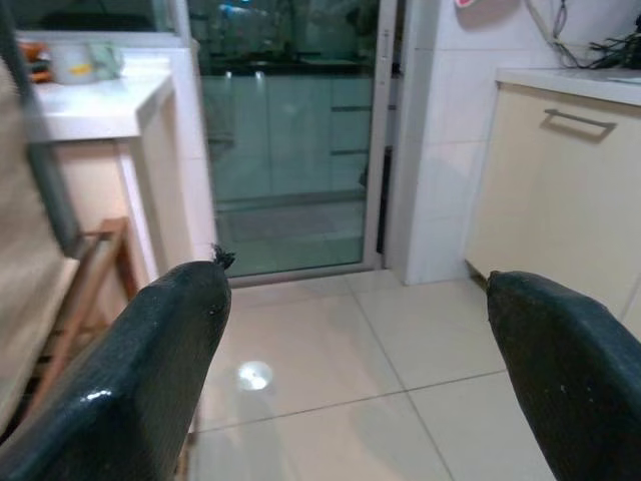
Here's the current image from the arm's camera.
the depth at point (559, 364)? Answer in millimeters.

72 mm

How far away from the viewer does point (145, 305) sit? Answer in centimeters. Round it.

7 cm

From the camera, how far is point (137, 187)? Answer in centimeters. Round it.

59 cm

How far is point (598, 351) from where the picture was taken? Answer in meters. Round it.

0.06 m

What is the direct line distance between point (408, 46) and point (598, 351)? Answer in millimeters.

1295 mm

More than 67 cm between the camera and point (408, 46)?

yes

